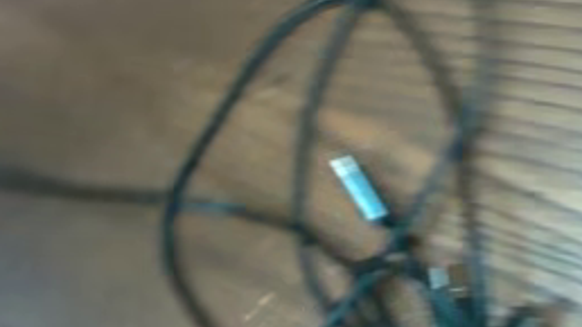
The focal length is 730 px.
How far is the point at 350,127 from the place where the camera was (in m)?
0.30

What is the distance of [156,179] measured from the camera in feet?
1.17

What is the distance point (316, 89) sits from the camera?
12.46 inches

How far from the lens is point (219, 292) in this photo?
1.076ft

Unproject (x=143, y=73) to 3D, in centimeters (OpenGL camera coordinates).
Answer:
(-6.7, 4.3, -37.1)

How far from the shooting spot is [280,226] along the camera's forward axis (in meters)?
0.32

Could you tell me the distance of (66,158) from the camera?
0.39 m

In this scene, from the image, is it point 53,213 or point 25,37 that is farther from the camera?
point 25,37

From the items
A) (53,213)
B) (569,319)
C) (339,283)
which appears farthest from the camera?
(53,213)

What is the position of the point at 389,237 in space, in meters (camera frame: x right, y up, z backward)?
(0.039, -0.029, -0.287)

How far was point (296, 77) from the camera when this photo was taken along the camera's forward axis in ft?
1.06

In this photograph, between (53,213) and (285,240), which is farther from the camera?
(53,213)

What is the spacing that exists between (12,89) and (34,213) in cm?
6.9

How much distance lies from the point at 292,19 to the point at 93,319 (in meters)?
0.17

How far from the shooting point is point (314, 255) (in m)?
0.30

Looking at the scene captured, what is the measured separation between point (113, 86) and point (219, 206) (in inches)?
3.51

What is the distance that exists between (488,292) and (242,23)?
0.17m

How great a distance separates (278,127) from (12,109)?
0.16 metres

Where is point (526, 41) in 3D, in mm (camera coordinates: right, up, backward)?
(89, 47, -268)

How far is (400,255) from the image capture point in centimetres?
28.4

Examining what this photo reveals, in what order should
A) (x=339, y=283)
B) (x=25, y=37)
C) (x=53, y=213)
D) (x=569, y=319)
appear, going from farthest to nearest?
(x=25, y=37) → (x=53, y=213) → (x=339, y=283) → (x=569, y=319)

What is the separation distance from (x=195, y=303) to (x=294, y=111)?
94 mm

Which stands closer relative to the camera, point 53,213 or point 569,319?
point 569,319
